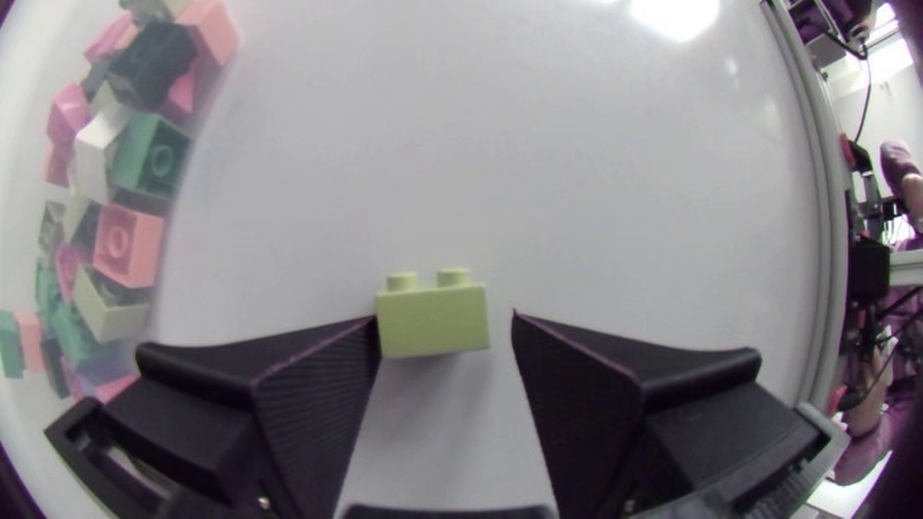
Set the gripper width for the lime-green two-stud plastic brick: how wide is it? approx. 2.1 cm
So how long's the lime-green two-stud plastic brick? approx. 3.1 cm
